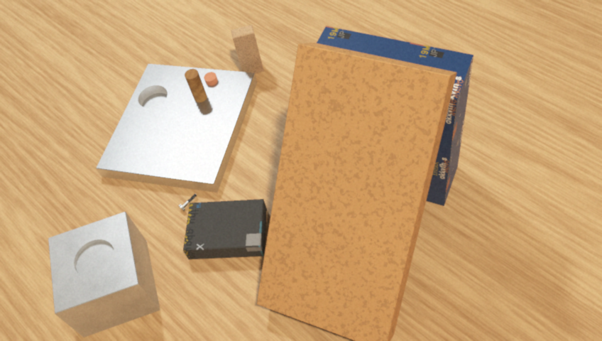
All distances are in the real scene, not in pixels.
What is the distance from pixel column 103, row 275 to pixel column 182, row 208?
10.3 cm

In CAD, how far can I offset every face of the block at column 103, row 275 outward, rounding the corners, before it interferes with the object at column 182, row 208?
4.1 cm

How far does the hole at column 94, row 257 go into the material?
0.4 cm

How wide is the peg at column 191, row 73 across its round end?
1.3 cm

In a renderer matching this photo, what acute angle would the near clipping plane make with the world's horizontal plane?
35°

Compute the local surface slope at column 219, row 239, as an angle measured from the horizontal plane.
0°

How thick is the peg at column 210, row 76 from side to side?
1.3 cm

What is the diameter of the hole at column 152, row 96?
3.1 cm

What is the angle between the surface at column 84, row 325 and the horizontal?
90°

